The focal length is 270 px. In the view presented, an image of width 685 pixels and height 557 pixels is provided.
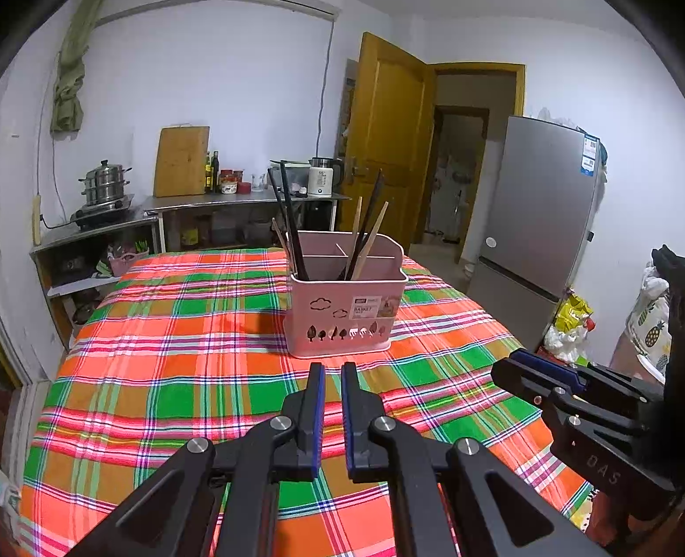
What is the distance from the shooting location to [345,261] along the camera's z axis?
0.349 m

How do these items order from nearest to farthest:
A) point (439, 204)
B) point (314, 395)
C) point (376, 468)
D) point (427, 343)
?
point (376, 468)
point (314, 395)
point (427, 343)
point (439, 204)

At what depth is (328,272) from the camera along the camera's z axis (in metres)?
0.347

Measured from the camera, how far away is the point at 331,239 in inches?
15.01

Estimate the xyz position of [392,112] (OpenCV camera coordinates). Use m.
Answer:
(0.362, -1.203, 1.666)

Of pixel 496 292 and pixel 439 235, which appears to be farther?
pixel 439 235

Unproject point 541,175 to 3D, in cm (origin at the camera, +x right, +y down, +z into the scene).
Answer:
(89.0, -48.2, 90.6)

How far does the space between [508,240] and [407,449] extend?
1330 millimetres

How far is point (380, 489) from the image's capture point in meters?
0.185

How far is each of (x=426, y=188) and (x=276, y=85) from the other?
246.3 centimetres

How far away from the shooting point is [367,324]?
0.350m

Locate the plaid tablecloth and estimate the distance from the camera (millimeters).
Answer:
(185, 365), 277 millimeters

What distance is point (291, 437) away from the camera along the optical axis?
7.2 cm

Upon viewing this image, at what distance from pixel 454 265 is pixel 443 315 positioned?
2875mm

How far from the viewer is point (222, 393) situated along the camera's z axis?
0.258 m

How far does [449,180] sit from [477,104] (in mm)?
1371

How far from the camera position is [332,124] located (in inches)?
72.00

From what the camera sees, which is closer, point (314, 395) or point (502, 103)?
point (314, 395)
